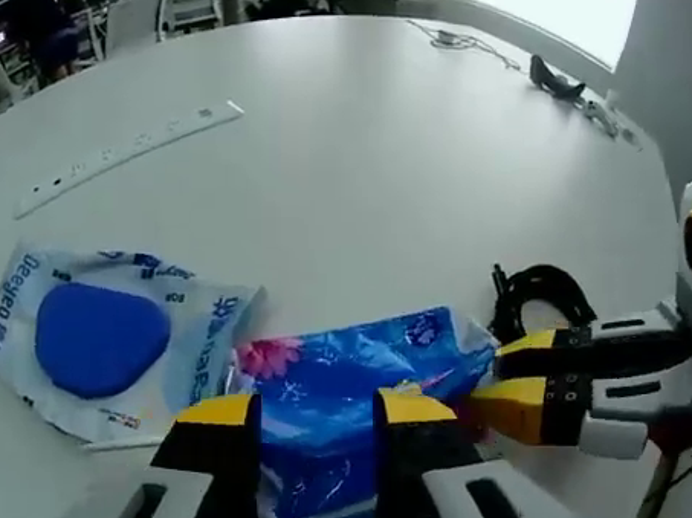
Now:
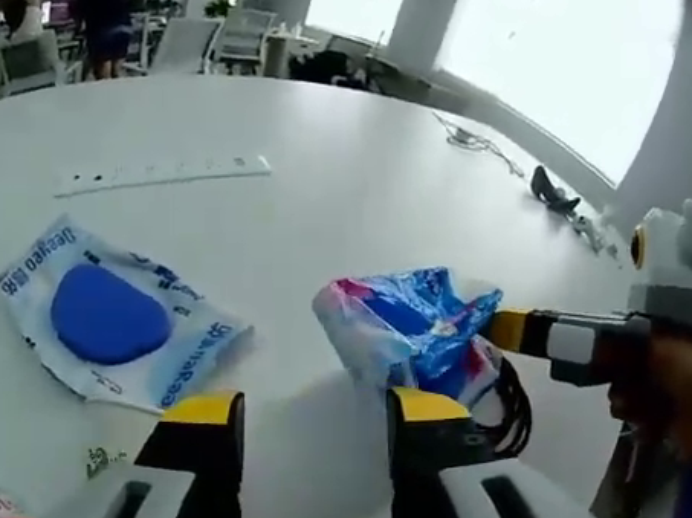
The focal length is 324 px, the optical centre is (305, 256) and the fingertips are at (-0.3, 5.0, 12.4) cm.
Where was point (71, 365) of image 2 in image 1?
[75, 411]
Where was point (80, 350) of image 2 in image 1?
[79, 389]
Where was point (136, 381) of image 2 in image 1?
[150, 403]
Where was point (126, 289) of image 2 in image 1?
[108, 297]
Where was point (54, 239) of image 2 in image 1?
[17, 273]
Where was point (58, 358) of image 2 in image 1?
[60, 407]
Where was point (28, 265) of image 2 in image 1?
[1, 314]
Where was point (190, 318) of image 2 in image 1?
[186, 303]
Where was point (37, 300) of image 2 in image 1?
[20, 349]
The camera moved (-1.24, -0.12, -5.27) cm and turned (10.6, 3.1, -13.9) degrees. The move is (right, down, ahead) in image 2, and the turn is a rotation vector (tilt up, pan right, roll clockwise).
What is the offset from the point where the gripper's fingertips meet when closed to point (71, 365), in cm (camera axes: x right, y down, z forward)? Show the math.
Same point in image 1: (75, 411)
Lens distortion: too large to triangulate
Depth: about 16.9 cm
Right of the camera: about -16.1 cm
Down from the camera: about 7.5 cm
Offset = (right, down, depth) - fingertips = (-16.1, 7.5, 16.9) - (-0.3, 5.0, 12.4) = (-15.8, 2.5, 4.5) cm
Is that point where the fingertips would close? no
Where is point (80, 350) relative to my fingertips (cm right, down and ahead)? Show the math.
Same point in image 1: (79, 389)
Lens distortion: too large to triangulate
Depth: about 17.8 cm
Right of the camera: about -15.7 cm
Down from the camera: about 6.5 cm
Offset = (right, down, depth) - fingertips = (-15.7, 6.5, 17.8) - (-0.3, 5.0, 12.4) = (-15.4, 1.5, 5.4) cm
Is that point where the fingertips would close? no
